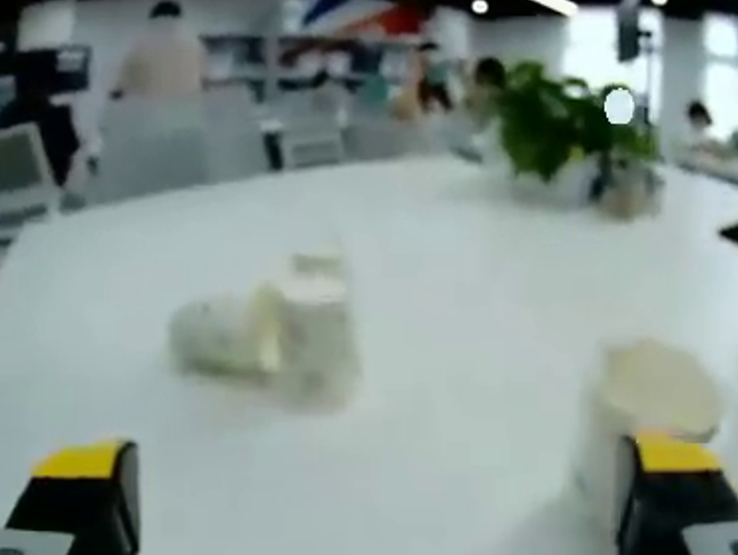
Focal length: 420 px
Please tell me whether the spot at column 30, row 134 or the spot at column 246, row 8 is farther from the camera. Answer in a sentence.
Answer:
The spot at column 246, row 8 is farther.
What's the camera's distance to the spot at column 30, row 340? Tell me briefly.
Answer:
Estimated at 0.354 m.
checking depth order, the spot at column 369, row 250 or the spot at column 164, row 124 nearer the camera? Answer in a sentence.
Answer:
It's the spot at column 369, row 250.
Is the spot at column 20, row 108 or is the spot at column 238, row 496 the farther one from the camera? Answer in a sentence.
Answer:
The spot at column 20, row 108 is more distant.
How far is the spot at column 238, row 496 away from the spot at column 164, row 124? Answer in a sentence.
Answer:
I get 1.014 m.
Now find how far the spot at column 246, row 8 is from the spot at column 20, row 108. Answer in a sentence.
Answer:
They're about 3.808 m apart.
